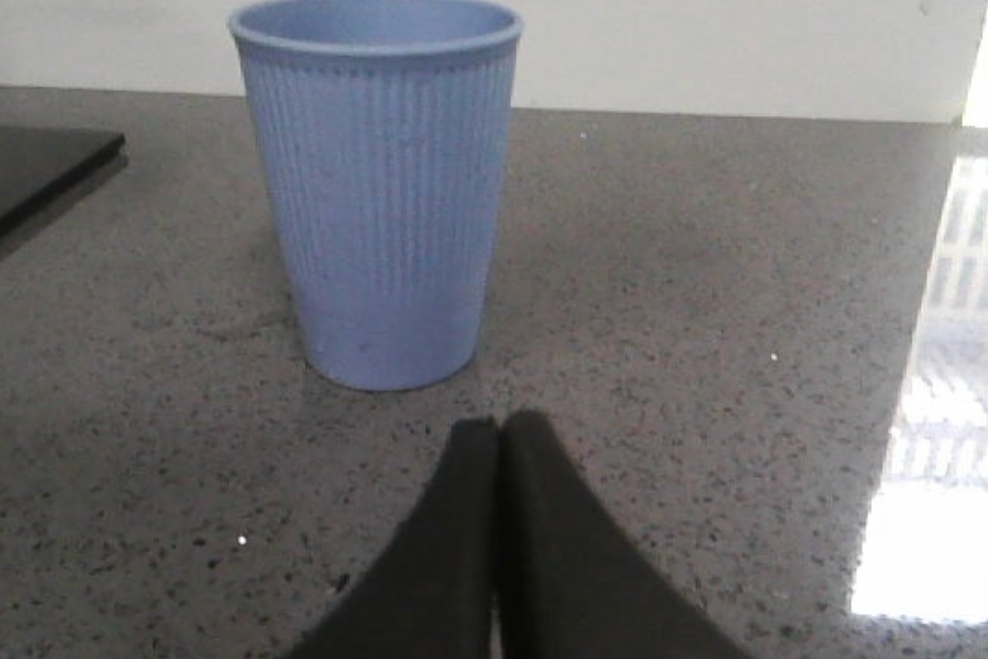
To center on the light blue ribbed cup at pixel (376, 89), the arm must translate left.
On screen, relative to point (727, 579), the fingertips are higher.
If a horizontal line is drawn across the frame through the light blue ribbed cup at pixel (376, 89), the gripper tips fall below it.
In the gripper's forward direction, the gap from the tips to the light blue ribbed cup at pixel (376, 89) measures 13 cm.
